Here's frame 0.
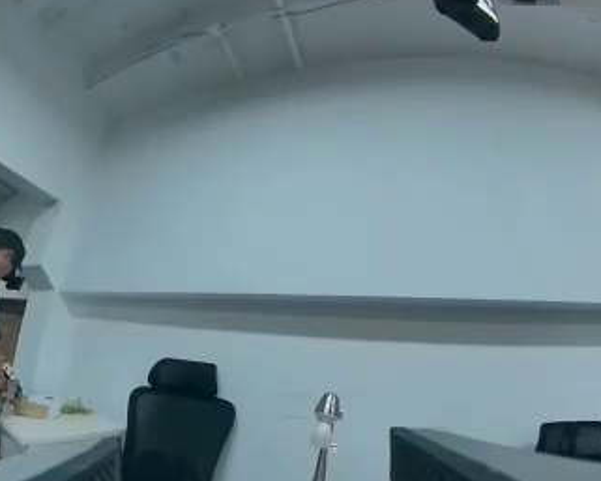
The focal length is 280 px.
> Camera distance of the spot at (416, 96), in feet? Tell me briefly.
5.1 ft.
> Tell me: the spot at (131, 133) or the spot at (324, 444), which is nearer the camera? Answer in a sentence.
Pretty sure it's the spot at (324, 444).
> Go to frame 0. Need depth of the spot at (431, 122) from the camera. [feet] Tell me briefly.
About 4.7 ft from the camera.
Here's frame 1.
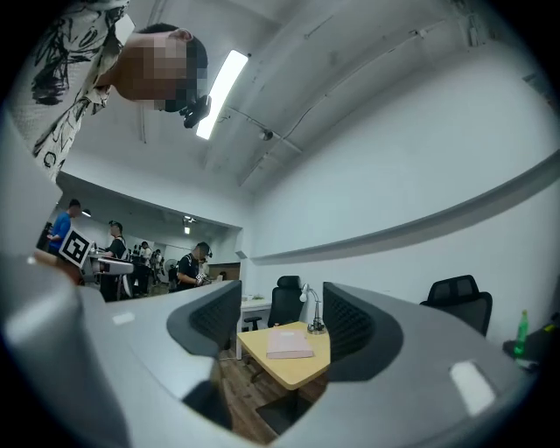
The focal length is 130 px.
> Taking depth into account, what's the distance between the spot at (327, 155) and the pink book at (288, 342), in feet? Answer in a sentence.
I'd say 6.3 ft.
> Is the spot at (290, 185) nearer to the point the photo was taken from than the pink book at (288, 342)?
No.
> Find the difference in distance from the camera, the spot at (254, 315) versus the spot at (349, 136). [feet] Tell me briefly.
By about 2.6 ft.
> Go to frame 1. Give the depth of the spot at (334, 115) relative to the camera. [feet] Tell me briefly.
Estimated at 4.7 ft.
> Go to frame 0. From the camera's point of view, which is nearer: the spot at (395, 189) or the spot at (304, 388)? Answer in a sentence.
It's the spot at (304, 388).
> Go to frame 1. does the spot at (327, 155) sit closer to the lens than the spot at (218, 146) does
Yes.
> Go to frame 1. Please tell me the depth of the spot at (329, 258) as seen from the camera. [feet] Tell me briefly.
Roughly 4.5 ft.
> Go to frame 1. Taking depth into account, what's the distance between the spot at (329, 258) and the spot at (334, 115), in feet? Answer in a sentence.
They're about 6.1 ft apart.
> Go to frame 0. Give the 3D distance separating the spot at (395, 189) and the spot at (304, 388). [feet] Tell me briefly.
Just about 3.2 ft.
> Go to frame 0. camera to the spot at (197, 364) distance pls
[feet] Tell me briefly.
3.9 ft from the camera.
